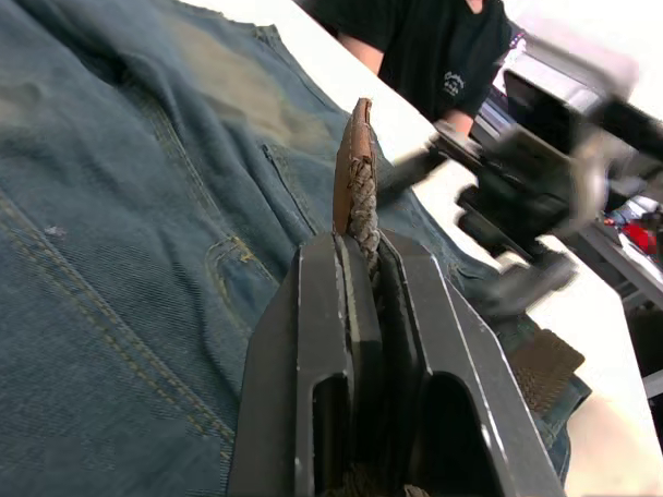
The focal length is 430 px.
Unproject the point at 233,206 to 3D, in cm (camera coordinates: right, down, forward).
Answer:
(-6.1, -2.6, 26.6)

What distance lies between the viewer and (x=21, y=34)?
257mm

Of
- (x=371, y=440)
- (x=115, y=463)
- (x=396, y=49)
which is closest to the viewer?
(x=371, y=440)

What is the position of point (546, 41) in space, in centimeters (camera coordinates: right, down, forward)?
(8.6, -8.3, 17.1)

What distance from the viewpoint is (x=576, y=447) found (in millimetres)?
318

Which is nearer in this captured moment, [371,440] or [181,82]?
[371,440]

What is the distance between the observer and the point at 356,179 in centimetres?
8.9

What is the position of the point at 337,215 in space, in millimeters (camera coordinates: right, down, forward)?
(1, -7, 96)

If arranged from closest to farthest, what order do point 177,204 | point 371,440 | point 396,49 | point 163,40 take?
1. point 371,440
2. point 177,204
3. point 163,40
4. point 396,49

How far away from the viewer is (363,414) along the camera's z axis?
0.063 metres

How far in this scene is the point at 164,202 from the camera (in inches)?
9.26

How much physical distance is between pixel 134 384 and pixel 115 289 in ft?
0.149

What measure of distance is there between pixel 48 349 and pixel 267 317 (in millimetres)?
131

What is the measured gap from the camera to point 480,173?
209 millimetres

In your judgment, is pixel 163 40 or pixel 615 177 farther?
pixel 163 40

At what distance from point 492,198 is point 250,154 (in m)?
0.180

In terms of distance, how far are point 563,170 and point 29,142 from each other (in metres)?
0.252

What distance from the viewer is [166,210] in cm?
23.1

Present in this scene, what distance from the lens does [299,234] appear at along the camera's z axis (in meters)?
0.284

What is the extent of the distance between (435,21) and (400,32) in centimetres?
7.6

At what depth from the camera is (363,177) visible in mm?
89

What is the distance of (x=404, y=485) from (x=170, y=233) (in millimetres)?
190
